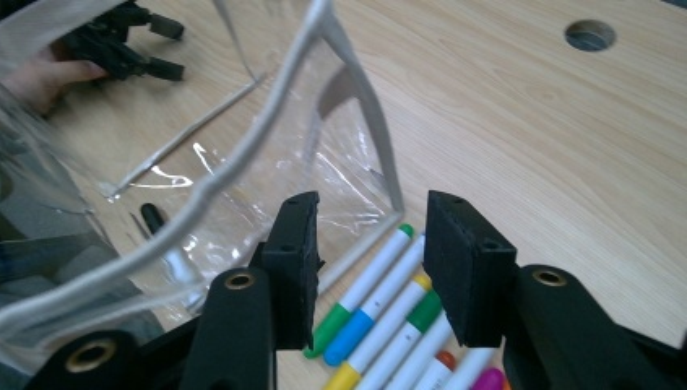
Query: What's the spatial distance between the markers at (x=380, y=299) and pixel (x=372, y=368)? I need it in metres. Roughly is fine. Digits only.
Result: 0.05
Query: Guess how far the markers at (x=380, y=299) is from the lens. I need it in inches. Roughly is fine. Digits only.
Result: 11
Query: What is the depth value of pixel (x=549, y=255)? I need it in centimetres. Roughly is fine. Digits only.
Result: 29
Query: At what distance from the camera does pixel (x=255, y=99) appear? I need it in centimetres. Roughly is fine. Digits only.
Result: 41
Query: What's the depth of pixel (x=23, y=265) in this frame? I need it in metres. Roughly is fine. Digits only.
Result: 0.40
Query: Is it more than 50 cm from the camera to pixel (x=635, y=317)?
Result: no
